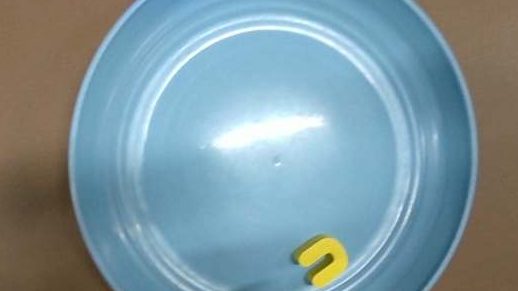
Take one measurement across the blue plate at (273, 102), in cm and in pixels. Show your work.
Physical span ≈ 19.5 cm
Edge pixels: (69, 155), (476, 155)
Span in pixels = 476 - 69 = 407 px
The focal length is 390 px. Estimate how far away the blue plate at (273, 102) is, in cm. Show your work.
Distance = focal length * physical span / span in pixels = 390 * 19.5 / 407 = 18.7 cm
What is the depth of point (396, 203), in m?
0.21
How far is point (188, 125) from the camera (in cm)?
19.4
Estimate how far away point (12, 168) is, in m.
0.19
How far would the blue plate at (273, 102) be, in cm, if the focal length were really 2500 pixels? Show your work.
Distance = focal length * physical span / span in pixels = 2500 * 19.5 / 407 = 119.8 cm
